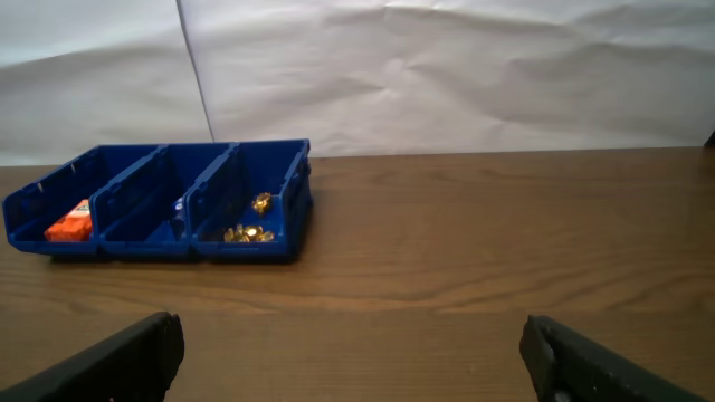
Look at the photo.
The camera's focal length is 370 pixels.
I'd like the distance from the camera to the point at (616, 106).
Around 22 inches.
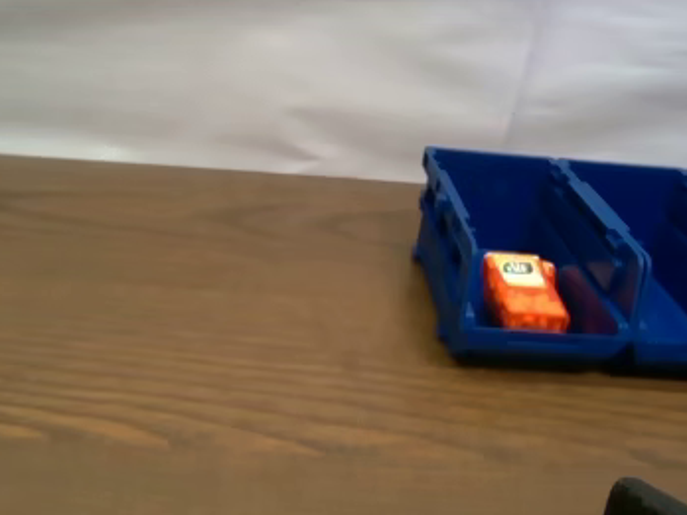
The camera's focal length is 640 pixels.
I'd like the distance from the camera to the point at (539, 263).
Around 16 inches.
